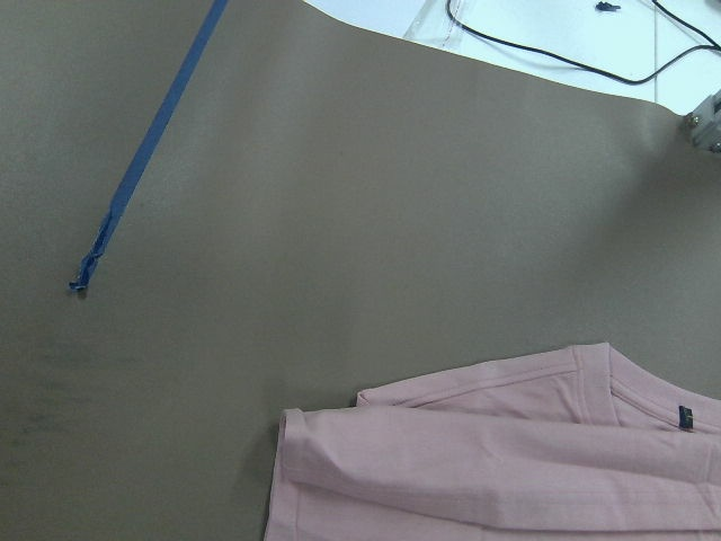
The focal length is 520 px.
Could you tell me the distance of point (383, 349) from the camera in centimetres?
30.5

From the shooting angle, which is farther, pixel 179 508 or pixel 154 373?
pixel 154 373

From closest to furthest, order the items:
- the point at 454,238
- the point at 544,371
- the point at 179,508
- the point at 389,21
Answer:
the point at 179,508 < the point at 544,371 < the point at 454,238 < the point at 389,21

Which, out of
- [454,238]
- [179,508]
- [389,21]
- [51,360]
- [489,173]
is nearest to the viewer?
[179,508]

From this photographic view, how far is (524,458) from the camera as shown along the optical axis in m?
0.289

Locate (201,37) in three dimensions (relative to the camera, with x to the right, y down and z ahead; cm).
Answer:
(-11.6, -17.0, 37.8)

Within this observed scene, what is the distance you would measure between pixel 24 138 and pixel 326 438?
0.872ft

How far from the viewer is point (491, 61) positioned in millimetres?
549

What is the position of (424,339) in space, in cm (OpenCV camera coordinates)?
(3.7, 3.9, 31.0)

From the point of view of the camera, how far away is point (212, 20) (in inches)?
15.17

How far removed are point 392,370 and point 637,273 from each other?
0.585 ft

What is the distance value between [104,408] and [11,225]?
12.6cm

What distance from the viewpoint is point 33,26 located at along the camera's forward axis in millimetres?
365

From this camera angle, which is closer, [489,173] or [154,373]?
[154,373]

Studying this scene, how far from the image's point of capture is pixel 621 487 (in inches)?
11.37

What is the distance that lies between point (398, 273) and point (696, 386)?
0.638ft

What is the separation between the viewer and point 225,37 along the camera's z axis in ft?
1.250

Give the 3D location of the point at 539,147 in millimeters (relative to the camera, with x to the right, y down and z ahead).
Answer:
(128, -91, 377)

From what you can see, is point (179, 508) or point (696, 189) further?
point (696, 189)

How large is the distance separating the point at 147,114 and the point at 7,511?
0.243 m

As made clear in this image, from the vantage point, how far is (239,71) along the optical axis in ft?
1.216

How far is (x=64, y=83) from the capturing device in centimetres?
34.9

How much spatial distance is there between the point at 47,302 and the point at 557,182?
33.1 centimetres
